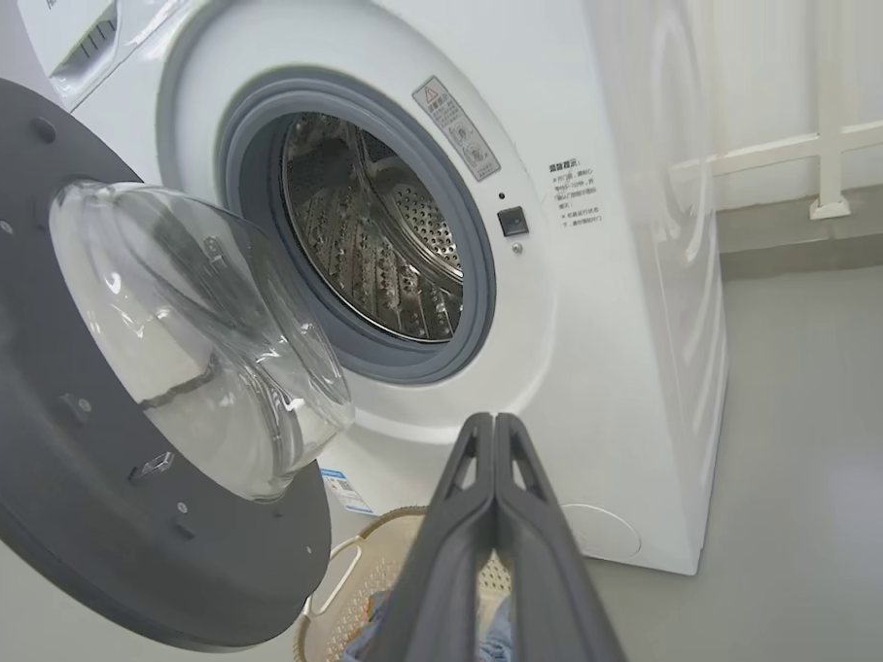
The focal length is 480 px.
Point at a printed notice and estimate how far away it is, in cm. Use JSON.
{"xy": [434, 98], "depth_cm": 34.5}
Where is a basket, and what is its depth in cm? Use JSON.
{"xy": [330, 623], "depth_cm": 54.2}
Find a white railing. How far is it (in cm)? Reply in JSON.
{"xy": [840, 137], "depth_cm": 86.3}
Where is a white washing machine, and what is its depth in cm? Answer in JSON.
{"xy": [442, 139], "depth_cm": 36.3}
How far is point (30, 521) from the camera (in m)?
0.193
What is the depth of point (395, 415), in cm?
61.3
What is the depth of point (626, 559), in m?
0.562
